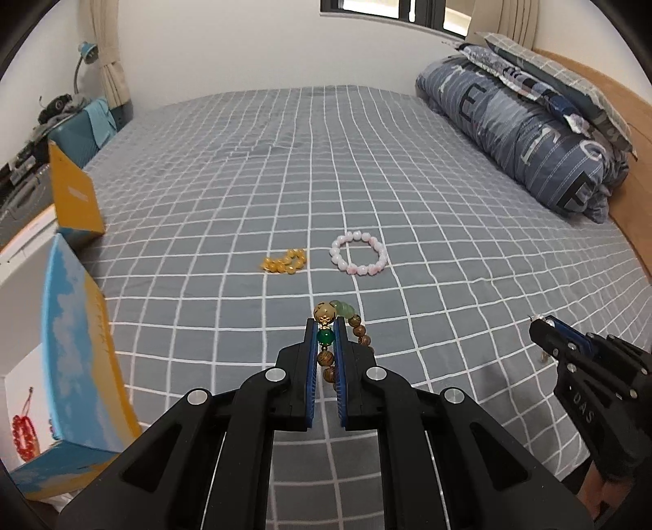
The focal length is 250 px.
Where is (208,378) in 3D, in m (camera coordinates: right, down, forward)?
(-0.107, 0.102, 0.196)

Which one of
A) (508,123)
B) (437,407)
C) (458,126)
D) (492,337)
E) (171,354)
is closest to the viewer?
(437,407)

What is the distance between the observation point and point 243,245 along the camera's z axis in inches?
12.34

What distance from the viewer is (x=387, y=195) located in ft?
1.350

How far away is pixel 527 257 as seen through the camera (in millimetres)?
311

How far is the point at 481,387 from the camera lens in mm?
193

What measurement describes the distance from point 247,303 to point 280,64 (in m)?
1.075

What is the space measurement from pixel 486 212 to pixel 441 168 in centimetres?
19.2

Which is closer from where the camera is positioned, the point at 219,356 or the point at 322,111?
the point at 219,356

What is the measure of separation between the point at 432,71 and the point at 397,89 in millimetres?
203

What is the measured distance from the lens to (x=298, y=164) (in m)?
0.496

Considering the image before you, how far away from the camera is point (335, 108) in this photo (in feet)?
2.530

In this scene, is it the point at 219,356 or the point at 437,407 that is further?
the point at 219,356

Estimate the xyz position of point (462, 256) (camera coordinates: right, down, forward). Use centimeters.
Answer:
(19.3, -1.6, 31.1)

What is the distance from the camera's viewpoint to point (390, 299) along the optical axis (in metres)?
0.261

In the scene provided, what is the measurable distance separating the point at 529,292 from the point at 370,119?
28.57 inches

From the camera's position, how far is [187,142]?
0.616 meters
